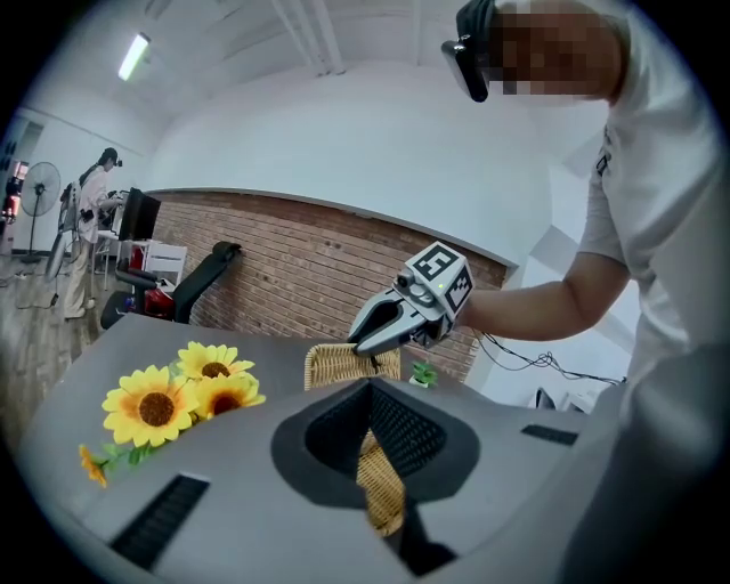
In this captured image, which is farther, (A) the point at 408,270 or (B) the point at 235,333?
(B) the point at 235,333

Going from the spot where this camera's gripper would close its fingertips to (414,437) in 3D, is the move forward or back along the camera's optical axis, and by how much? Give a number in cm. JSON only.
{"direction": "back", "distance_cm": 4.9}

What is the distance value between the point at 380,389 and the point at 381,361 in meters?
0.152

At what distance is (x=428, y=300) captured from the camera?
220 mm

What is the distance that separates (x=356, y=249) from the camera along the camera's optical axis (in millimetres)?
1049

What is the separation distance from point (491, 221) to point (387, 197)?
605mm

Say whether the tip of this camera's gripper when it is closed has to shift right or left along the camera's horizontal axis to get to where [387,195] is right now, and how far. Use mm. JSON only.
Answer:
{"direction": "right", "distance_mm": 109}

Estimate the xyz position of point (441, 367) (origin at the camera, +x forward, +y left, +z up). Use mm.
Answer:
(996, -483, -478)

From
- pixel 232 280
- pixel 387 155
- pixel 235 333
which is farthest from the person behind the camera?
pixel 232 280

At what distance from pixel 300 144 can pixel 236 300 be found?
1.266 meters

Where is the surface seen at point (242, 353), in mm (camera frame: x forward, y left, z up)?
(412, 350, -170)

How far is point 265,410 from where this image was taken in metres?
0.058

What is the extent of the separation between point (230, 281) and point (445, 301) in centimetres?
155.8

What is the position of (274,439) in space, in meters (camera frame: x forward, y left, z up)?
(0.042, 0.030, -0.047)

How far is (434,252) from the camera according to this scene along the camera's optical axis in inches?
9.27

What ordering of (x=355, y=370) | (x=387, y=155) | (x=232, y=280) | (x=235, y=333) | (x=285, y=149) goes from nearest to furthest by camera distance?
(x=355, y=370)
(x=235, y=333)
(x=387, y=155)
(x=285, y=149)
(x=232, y=280)

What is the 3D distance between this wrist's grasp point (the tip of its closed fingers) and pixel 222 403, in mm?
176

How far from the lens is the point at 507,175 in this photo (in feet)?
2.532

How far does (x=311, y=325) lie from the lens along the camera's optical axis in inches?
43.53

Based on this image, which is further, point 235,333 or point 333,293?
point 333,293

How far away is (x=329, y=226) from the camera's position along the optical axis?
1067mm

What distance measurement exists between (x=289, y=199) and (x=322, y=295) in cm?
70.3

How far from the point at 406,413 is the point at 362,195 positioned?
40.44 inches

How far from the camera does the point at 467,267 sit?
20.1cm

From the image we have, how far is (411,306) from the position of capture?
0.238 m

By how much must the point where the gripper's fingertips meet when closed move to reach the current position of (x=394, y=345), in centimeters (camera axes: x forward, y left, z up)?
(11.3, -2.9, -1.6)
